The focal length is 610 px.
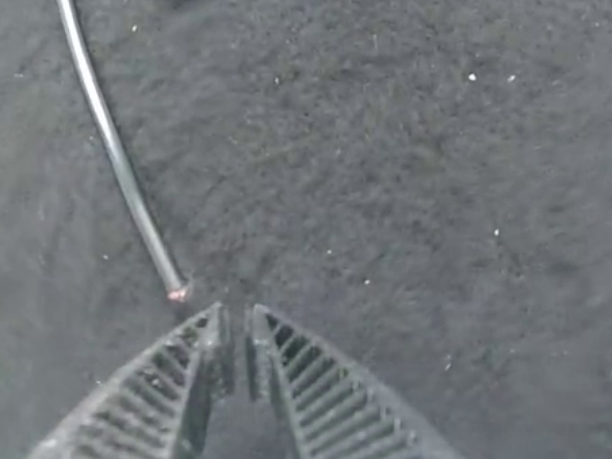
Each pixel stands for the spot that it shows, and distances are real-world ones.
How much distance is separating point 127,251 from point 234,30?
0.069 m

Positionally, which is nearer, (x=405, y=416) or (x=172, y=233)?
(x=405, y=416)

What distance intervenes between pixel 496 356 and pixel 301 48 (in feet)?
0.325

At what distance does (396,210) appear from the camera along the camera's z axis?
0.166m

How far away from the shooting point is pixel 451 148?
170 millimetres

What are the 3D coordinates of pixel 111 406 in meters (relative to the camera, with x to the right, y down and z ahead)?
(-0.031, 0.028, 0.097)

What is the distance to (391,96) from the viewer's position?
173 millimetres

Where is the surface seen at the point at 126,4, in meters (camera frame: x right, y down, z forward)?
(-0.051, -0.064, 0.176)

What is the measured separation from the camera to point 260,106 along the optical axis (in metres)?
0.171

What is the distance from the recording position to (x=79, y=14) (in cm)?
17.5

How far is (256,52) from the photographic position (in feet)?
0.573

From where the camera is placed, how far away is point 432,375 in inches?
6.18

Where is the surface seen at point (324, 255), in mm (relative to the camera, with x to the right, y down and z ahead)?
(5, 7, 163)

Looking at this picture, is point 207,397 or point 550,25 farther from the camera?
point 550,25

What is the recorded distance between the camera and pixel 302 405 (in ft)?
0.341

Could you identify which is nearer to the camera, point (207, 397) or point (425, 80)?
point (207, 397)

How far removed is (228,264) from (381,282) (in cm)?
4.1

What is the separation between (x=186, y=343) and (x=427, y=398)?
69 mm

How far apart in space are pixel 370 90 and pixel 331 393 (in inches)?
3.81

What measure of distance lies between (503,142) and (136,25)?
10.8cm

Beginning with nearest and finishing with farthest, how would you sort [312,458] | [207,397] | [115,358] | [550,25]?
[312,458] → [207,397] → [115,358] → [550,25]

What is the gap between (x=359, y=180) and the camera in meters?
0.168

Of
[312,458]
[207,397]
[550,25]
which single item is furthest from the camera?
[550,25]
